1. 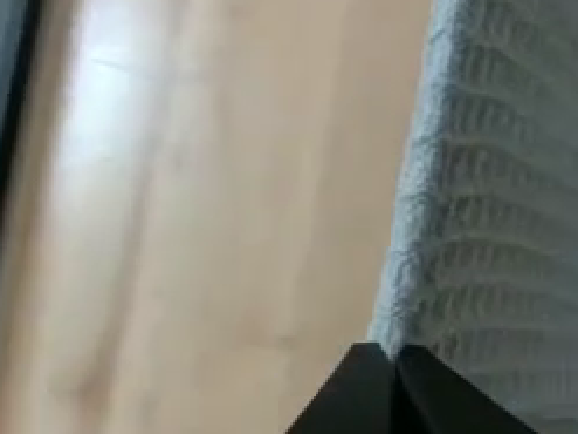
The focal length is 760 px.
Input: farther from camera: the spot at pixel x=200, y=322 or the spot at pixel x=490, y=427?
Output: the spot at pixel x=200, y=322
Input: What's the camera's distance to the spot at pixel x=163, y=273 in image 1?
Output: around 0.352 m
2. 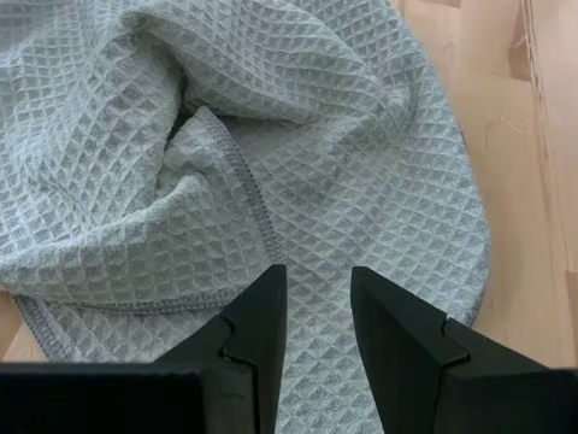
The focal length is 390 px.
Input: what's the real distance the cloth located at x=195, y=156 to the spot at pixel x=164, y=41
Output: around 0.051 m
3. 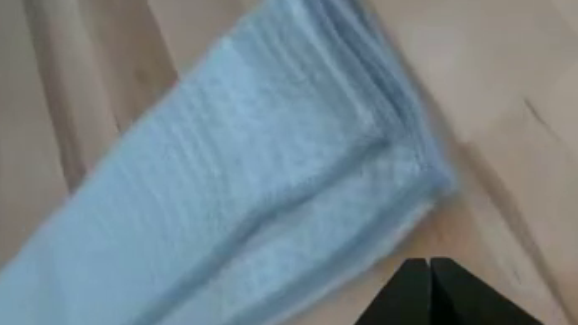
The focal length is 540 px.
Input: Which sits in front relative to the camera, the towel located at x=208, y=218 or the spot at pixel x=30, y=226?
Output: the towel located at x=208, y=218
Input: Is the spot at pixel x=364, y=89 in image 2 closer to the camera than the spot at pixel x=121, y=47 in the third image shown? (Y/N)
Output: Y
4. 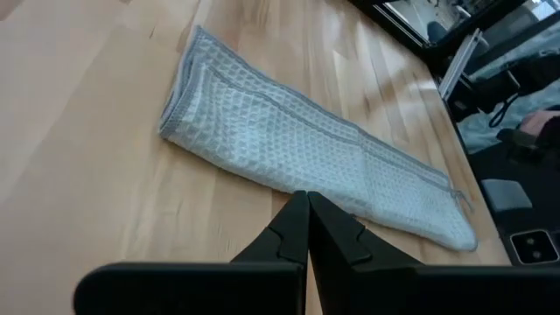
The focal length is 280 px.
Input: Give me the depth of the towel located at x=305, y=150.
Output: around 0.222 m
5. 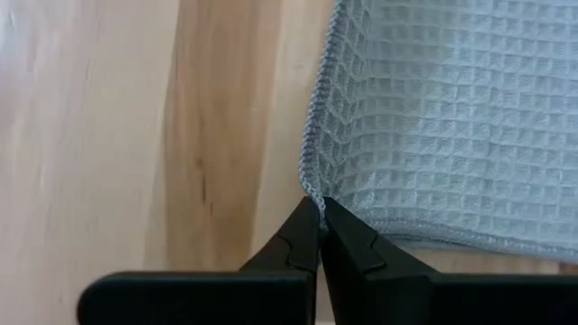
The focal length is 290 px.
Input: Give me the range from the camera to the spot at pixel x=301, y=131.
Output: around 0.114 m
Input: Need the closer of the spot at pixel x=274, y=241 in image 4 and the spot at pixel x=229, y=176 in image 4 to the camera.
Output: the spot at pixel x=274, y=241 in image 4
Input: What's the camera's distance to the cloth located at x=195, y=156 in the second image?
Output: around 0.154 m
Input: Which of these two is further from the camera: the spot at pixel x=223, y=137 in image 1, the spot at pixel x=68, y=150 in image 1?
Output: the spot at pixel x=68, y=150 in image 1
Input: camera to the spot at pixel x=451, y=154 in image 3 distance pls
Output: around 0.160 m
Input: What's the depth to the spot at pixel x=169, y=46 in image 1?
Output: around 0.378 m
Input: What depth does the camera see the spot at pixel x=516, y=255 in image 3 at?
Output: around 0.142 m
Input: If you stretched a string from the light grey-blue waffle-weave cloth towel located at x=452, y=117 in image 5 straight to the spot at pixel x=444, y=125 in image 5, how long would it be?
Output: around 0.004 m
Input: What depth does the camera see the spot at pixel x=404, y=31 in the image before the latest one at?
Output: around 0.576 m
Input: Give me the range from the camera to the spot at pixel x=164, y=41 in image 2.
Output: around 0.160 m
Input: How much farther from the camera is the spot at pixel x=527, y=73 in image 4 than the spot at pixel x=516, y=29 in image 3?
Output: 0.528 m
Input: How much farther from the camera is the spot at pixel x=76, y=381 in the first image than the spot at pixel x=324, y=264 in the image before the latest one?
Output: 0.290 m
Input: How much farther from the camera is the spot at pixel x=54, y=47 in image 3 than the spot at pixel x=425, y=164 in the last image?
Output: 0.211 m
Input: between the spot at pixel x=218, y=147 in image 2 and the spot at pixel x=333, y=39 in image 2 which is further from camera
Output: the spot at pixel x=333, y=39 in image 2
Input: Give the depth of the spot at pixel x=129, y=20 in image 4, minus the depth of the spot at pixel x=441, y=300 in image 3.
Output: 0.106 m
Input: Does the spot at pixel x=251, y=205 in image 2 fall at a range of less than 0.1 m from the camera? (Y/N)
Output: N
